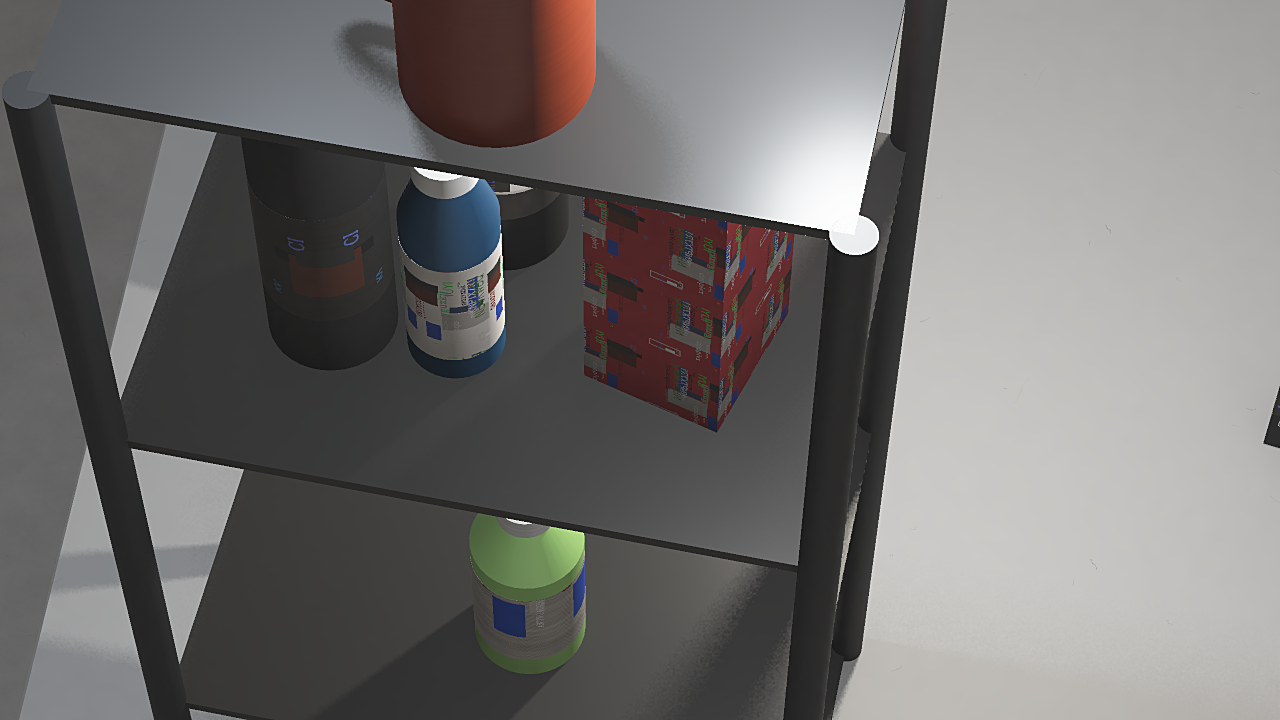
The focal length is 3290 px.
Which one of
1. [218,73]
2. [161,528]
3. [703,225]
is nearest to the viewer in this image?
[218,73]

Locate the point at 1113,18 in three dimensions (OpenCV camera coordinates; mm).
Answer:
(328, -237, 2281)

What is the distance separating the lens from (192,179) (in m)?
2.196

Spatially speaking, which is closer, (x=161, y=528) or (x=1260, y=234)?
(x=161, y=528)

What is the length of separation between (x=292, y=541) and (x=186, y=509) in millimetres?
324

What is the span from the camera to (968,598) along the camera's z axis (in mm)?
2021

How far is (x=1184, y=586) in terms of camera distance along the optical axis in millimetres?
2027

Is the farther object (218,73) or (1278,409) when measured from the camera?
(1278,409)

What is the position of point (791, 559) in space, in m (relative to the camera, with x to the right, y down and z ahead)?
(0.067, 0.088, 1.450)

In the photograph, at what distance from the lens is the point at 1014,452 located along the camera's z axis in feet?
6.826

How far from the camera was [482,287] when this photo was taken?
4.762 ft

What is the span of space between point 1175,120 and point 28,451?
1233 millimetres

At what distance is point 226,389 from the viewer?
1.498 m

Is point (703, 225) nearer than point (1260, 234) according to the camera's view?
Yes

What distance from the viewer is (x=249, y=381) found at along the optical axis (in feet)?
4.922

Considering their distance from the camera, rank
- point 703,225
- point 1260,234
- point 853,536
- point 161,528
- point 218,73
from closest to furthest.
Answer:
point 218,73 → point 703,225 → point 853,536 → point 161,528 → point 1260,234

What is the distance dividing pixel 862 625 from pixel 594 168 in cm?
76.0

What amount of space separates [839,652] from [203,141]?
0.572 metres

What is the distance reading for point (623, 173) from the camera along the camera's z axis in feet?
4.120

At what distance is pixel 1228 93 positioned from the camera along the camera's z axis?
2244 millimetres

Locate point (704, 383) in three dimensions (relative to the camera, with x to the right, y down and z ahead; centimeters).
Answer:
(2.9, 1.0, 145.8)

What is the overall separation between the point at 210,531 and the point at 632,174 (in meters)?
0.849

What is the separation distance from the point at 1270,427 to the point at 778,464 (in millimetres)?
679
